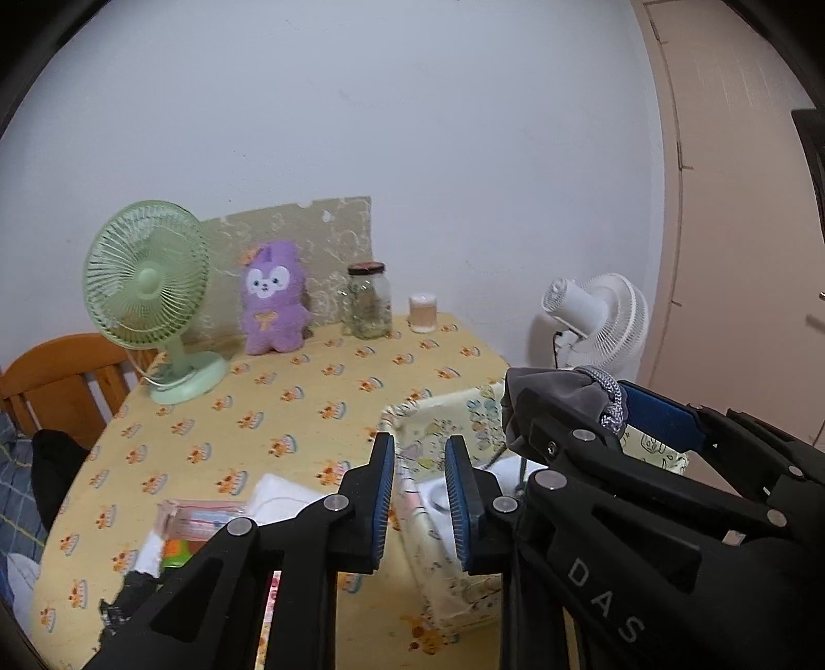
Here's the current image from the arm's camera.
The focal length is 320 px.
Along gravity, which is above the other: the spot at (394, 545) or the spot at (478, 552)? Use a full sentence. Of the spot at (394, 545) and the spot at (478, 552), the spot at (478, 552) is higher.
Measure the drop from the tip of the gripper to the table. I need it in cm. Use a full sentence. To bring its tips level with the table, the hand must descend 14.8 cm.
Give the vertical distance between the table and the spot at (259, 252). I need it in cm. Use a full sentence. Relative to the table, the height of the spot at (259, 252) is 18.6 cm.
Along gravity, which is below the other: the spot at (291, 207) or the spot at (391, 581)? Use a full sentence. Of the spot at (291, 207) and the spot at (391, 581), the spot at (391, 581) is lower.
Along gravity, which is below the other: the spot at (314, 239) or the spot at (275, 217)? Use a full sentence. Of the spot at (314, 239) and the spot at (275, 217), the spot at (314, 239) is lower.
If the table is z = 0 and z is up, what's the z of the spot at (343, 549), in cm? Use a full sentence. Measured up from the table, the spot at (343, 549) is at 16.9 cm.
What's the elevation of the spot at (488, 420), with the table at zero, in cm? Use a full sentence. Measured up from the table, the spot at (488, 420) is at 7.1 cm.
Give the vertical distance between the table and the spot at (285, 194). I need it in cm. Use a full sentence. Relative to the table, the height of the spot at (285, 194) is 29.8 cm.
